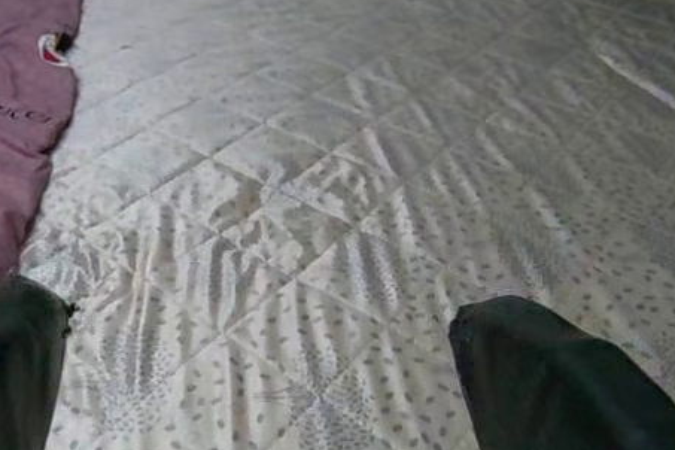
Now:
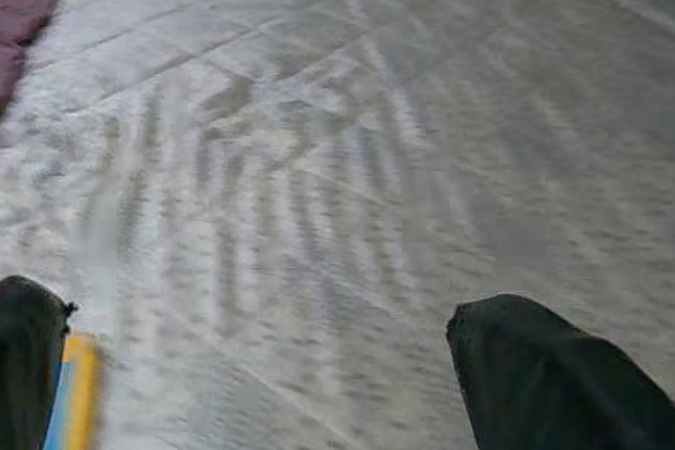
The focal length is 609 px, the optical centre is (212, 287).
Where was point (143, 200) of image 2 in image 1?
[162, 323]
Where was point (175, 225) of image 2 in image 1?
[191, 351]
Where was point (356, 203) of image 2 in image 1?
[357, 321]
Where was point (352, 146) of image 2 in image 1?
[354, 257]
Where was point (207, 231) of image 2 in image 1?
[221, 357]
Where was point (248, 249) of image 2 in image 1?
[257, 376]
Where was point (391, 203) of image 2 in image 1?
[390, 320]
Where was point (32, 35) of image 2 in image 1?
[53, 141]
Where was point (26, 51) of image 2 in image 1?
[49, 158]
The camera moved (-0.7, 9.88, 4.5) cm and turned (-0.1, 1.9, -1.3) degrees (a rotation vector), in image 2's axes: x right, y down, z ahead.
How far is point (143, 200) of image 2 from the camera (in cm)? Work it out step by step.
In image 1: (162, 323)
Lens distortion: small
With the camera's turn undone = (162, 323) rotated by (0.1, -1.9, 1.3) degrees = (141, 321)
Disparity in y = 321 - 200 = 121 px
Pixels from centre = 321 - 287 = 34 px
Depth = (focal length × move down - pixels from centre × move ahead) / disparity = (609 × 9.88 - 34 × 4.5) / 121 = (6016.92 - 153) / 121 = 5863.92 / 121 = 48.5 cm
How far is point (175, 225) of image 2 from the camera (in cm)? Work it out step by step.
In image 1: (191, 351)
Lens distortion: small
With the camera's turn undone = (191, 351) rotated by (0.1, -1.9, 1.3) degrees = (169, 349)
Disparity in y = 349 - 225 = 124 px
Pixels from centre = 349 - 287 = 62 px
Depth = (focal length × move down - pixels from centre × move ahead) / disparity = (609 × 9.88 - 62 × 4.5) / 124 = (6016.92 - 279) / 124 = 5737.92 / 124 = 46.3 cm
